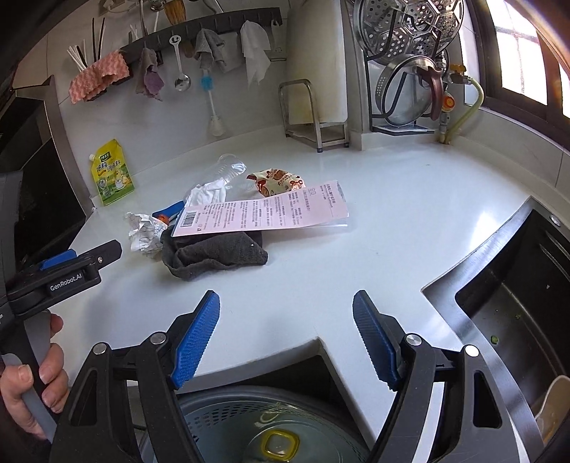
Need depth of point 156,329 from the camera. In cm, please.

About 16.7 cm.

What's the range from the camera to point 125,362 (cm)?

About 5.7 cm.

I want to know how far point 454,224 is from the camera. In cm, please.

About 21.2 cm.

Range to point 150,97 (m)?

About 0.361 m.

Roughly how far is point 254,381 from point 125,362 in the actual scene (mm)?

About 155 mm.

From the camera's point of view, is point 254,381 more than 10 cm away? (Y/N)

Y.

